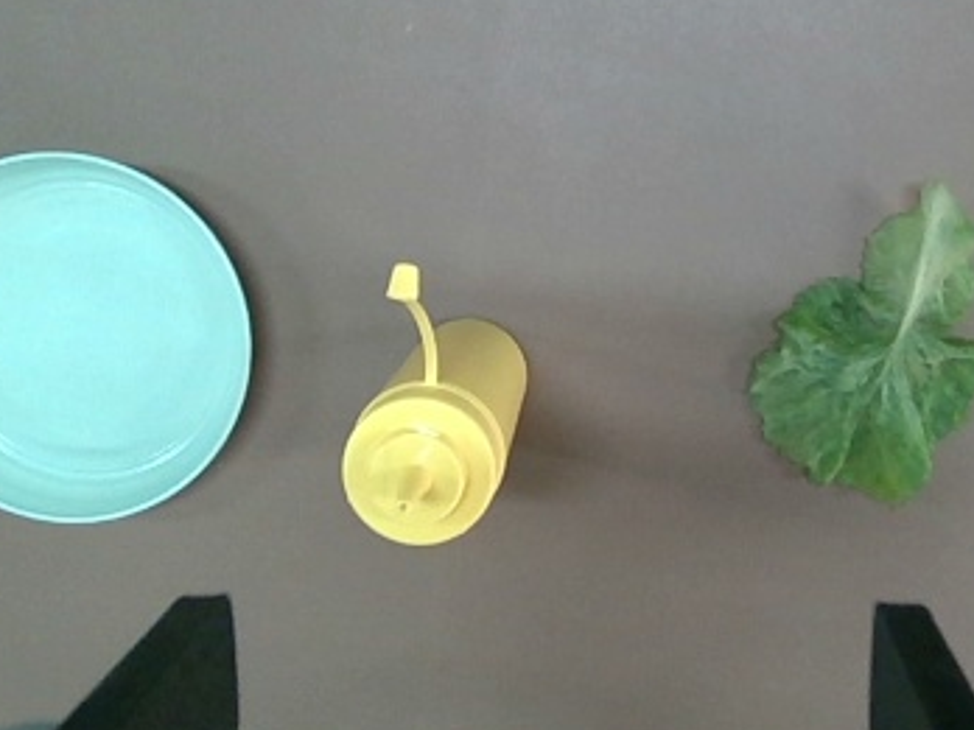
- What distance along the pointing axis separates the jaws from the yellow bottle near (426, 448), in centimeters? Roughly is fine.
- Moving straight along its axis, the tool tip reaches the level of the yellow bottle near (426, 448) after 25 cm.
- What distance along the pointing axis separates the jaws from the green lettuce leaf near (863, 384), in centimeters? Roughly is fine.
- Moving straight along its axis, the tool tip reaches the level of the green lettuce leaf near (863, 384) after 40 cm.
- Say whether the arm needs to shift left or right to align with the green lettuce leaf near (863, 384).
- Relative to the end effector, the green lettuce leaf near (863, 384) falls on the right.
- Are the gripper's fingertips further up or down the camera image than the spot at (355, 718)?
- The gripper's fingertips are further up in the camera image.
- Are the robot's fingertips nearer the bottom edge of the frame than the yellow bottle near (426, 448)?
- Yes.
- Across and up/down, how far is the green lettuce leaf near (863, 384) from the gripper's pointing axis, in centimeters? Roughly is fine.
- To center the green lettuce leaf near (863, 384) on the tool axis, the gripper moves 13 cm to the right and 7 cm down.
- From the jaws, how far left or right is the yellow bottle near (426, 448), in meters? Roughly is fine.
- Seen from the wrist camera, the yellow bottle near (426, 448) is offset from the fingertips by 0.07 m to the left.
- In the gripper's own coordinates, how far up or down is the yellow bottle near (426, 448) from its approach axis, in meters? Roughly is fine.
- The up/down move of the end effector in its own frame that lines it up with the yellow bottle near (426, 448) is 0.05 m down.
